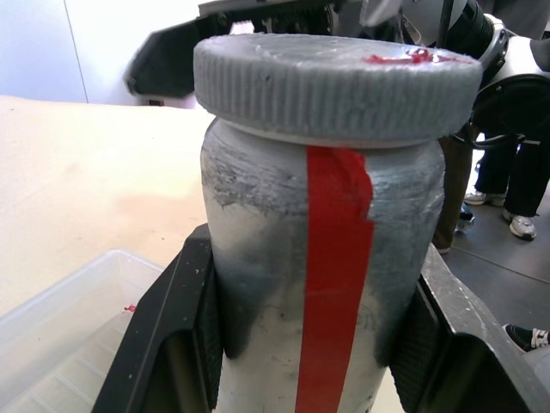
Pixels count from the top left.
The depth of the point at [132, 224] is 32.5 centimeters.
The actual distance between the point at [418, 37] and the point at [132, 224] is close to 28.7 centimeters.
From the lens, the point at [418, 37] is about 23.2 centimeters away.
